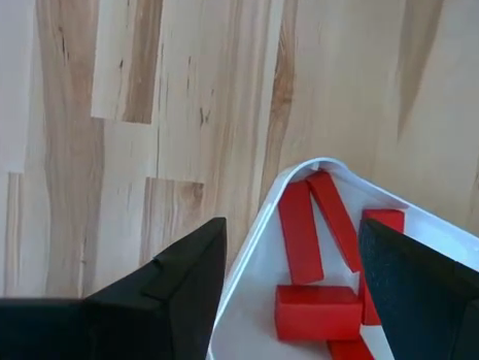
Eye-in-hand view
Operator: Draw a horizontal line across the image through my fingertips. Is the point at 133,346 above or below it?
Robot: Below
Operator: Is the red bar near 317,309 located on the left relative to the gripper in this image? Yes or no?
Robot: No
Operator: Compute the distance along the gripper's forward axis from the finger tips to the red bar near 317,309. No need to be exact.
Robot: 10 centimeters
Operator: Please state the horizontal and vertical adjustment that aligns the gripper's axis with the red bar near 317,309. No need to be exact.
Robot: Right 3 centimeters, down 12 centimeters
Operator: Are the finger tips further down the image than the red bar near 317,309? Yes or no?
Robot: No
